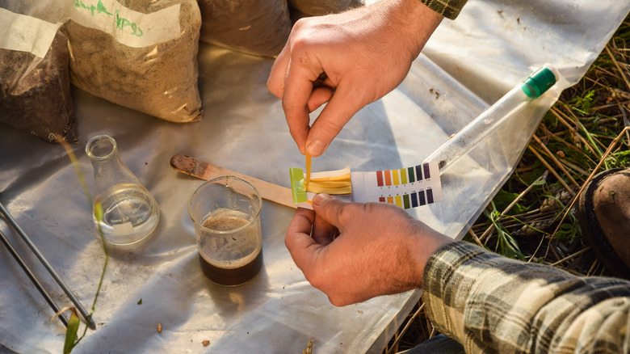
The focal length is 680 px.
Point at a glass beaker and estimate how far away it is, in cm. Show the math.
Position in the image: (228, 229)
Edges: (221, 177), (234, 284)
Size in pixels = √((234 − 221)² + (284 − 177)²) = 108 px
Actual size ≈ 7.2 cm
Distance = focal length × actual size / size in pixels = 680 × 7.2 / 108 = 45.3 cm
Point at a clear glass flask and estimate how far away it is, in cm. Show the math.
Position in the image: (119, 195)
Edges: (96, 136), (138, 242)
Size in pixels = √((138 − 96)² + (242 − 136)²) = 114 px
Actual size ≈ 8.0 cm
Distance = focal length × actual size / size in pixels = 680 × 8.0 / 114 = 47.7 cm
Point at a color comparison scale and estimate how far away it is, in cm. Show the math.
Position in the image: (399, 186)
Edges: (352, 187), (440, 184)
Size in pixels = √((440 − 352)² + (187 − 184)²) = 88 px
Actual size ≈ 6.3 cm
Distance = focal length × actual size / size in pixels = 680 × 6.3 / 88 = 48.7 cm
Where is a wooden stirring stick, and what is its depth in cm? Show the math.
Position in the image: (220, 171)
Edges: (170, 158), (291, 197)
Size in pixels = √((291 − 170)² + (197 − 158)²) = 127 px
Actual size ≈ 9.6 cm
Distance = focal length × actual size / size in pixels = 680 × 9.6 / 127 = 51.4 cm
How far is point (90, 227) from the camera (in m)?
0.489
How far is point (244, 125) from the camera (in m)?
0.556
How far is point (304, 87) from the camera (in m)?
0.419
